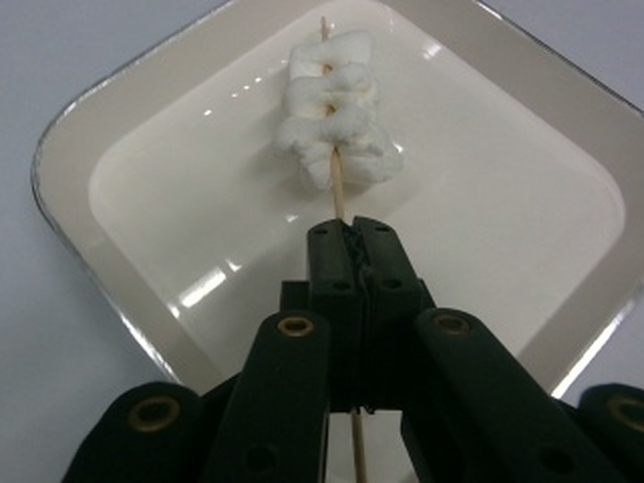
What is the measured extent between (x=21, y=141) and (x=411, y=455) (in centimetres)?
15.9

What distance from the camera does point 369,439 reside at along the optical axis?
11.5cm

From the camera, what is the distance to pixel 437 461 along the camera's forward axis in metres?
0.067

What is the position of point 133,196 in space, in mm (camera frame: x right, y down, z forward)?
(-61, -15, 140)

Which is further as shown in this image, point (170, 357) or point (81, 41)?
point (81, 41)

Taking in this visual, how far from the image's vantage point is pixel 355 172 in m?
0.125

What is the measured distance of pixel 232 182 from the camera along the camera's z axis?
0.143 m

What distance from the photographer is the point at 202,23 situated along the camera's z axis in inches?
5.69

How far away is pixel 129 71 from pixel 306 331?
0.112 meters

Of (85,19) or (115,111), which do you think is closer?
(115,111)

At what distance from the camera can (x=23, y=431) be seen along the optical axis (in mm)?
115

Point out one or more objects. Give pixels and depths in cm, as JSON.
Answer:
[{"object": "thin wooden skewer", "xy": [339, 190], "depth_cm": 13.2}, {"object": "square white plate", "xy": [61, 202], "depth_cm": 12.5}]

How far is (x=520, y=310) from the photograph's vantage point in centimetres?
13.0

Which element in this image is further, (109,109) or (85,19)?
(85,19)

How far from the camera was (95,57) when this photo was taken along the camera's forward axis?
164mm

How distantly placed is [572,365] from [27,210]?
0.174m

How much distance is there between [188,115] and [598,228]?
0.140 metres

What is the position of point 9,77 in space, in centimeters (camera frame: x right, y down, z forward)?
(-11.8, -6.2, 15.9)
